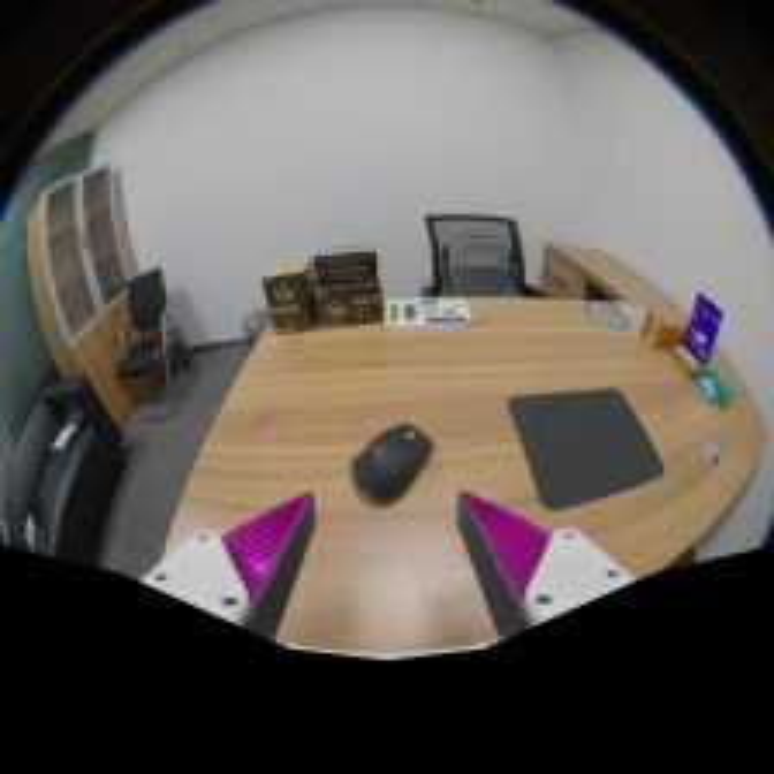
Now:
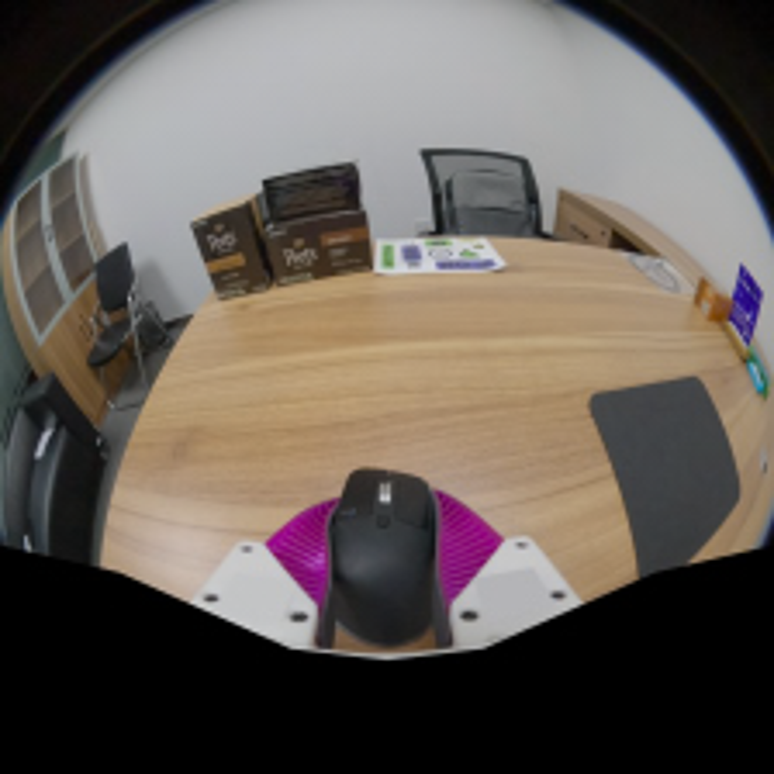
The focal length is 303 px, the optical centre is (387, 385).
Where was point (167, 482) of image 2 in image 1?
[253, 437]
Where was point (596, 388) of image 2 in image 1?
[514, 394]
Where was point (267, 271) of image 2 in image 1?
[313, 318]
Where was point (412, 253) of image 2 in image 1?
[411, 311]
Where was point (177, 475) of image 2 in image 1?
[261, 433]
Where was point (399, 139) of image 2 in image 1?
[409, 199]
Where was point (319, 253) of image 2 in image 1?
[349, 310]
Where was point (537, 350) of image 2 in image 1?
[480, 373]
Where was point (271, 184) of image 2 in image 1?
[319, 260]
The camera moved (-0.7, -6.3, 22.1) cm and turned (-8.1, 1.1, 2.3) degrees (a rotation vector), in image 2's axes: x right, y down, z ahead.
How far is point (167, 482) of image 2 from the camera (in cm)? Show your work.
Match in image 1: (253, 437)
Lens distortion: too large to triangulate
Depth: about 21.7 cm
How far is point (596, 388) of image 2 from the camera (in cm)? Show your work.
Match in image 1: (514, 394)
Lens distortion: too large to triangulate
Depth: about 25.2 cm
